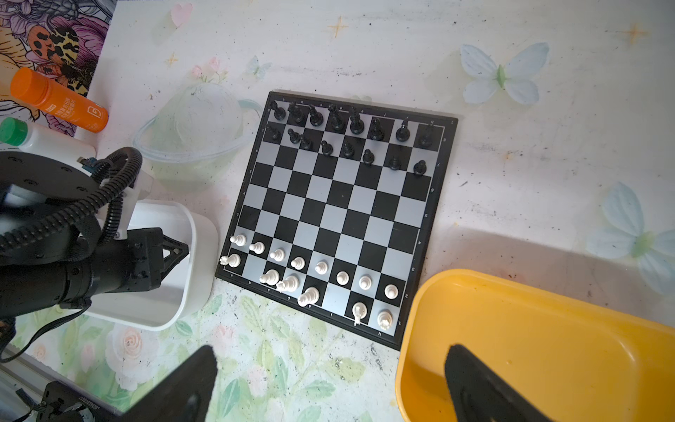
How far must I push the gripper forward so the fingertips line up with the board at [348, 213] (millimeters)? 232 mm
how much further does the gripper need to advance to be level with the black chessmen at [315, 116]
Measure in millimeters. 307 mm
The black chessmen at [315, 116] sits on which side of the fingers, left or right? Left
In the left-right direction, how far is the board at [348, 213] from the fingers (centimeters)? Right 2.7 cm
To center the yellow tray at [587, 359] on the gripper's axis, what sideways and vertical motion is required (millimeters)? Right 279 mm, down 150 mm
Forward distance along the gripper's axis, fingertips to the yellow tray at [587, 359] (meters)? 0.101 m
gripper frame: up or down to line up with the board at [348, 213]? Down
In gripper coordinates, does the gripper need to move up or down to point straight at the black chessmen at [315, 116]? Up
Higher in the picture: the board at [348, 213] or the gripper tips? The board at [348, 213]
